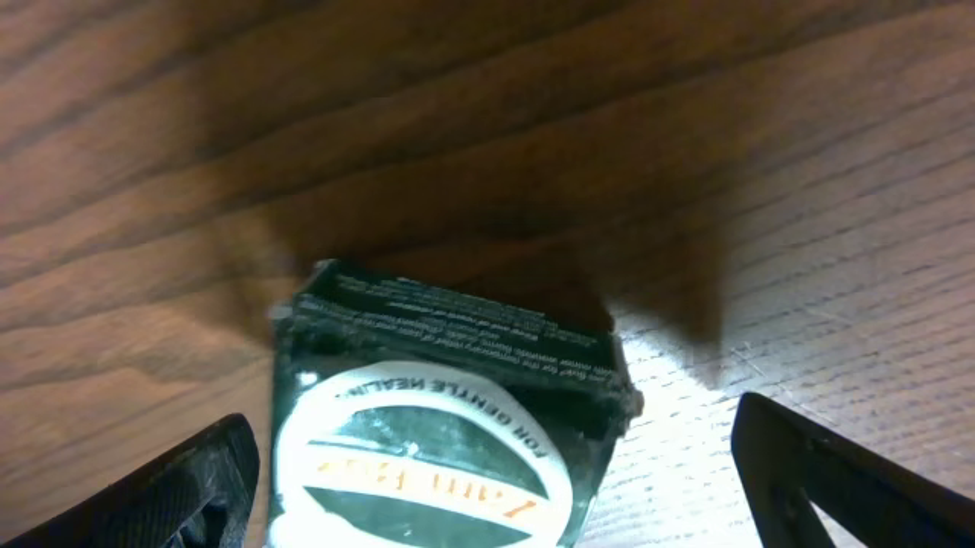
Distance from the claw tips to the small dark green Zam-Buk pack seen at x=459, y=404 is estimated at 17 mm.
